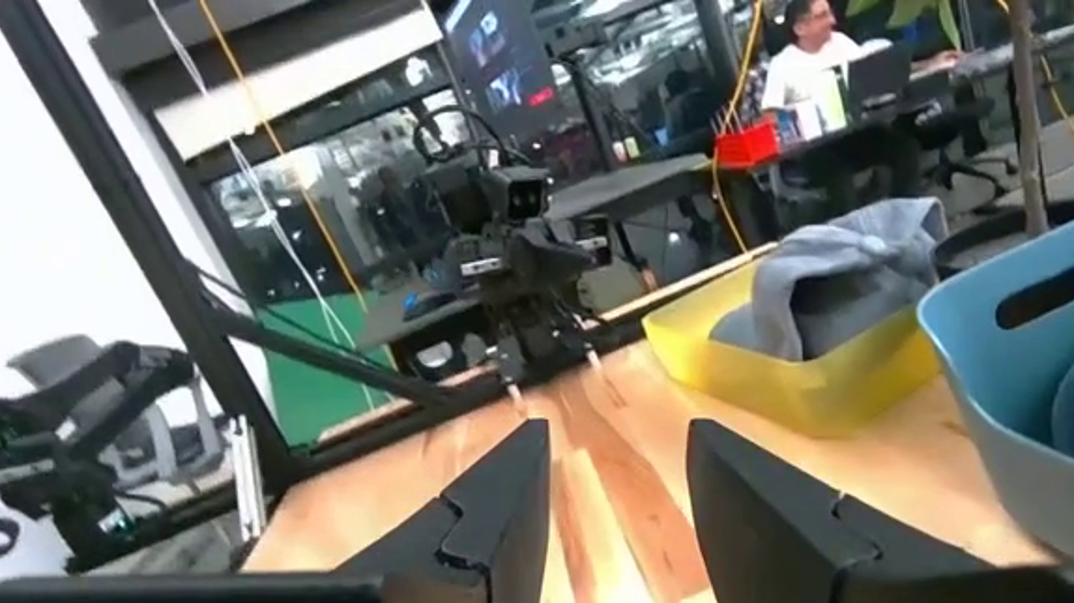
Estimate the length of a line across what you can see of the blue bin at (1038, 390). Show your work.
Real size: about 15.4 cm
Edges: (1038, 238), (1038, 540)
Size in the image = 540 - 238 = 302 px
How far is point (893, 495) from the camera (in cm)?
36.2
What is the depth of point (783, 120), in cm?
251.4
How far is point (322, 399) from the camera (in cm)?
331.4
